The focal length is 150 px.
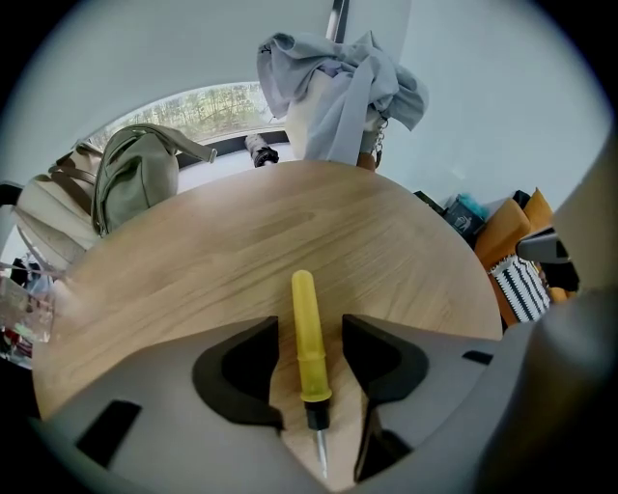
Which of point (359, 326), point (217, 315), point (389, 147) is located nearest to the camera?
point (359, 326)

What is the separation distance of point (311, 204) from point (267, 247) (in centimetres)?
8.6

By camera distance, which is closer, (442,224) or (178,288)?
(178,288)

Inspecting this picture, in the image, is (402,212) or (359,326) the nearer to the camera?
(359,326)

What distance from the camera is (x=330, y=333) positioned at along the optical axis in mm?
102

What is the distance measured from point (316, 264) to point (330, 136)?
250 mm

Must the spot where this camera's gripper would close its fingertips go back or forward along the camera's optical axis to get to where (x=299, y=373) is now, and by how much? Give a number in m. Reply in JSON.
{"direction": "back", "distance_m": 0.027}

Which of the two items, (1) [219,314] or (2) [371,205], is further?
(2) [371,205]

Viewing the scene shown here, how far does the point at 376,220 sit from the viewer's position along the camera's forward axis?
0.598 feet

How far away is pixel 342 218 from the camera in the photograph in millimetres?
177

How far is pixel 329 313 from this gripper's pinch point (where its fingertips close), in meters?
0.009

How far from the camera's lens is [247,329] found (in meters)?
0.071

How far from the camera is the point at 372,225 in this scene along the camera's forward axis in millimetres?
176

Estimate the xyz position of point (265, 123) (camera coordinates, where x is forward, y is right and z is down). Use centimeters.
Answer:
(49.3, -18.8, -52.8)

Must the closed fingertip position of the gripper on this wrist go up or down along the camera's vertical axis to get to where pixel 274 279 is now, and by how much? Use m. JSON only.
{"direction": "up", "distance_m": 0.025}

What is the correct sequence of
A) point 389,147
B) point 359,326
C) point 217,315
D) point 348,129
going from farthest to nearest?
point 389,147 → point 348,129 → point 217,315 → point 359,326

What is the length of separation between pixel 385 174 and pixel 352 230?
615mm

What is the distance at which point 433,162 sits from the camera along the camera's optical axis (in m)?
0.795

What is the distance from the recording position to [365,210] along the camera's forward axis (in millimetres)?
191

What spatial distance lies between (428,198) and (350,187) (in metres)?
1.275

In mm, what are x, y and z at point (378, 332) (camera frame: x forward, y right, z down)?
(64, 35, 44)

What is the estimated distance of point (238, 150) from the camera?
16.92 inches

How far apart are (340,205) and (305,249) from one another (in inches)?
3.53

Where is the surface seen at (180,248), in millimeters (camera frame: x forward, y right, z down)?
(129, -142, 2)

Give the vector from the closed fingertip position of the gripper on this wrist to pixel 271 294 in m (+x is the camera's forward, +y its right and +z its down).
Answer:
(0.005, -0.039, -0.014)

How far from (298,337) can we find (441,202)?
144.7cm

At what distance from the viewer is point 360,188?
8.88 inches
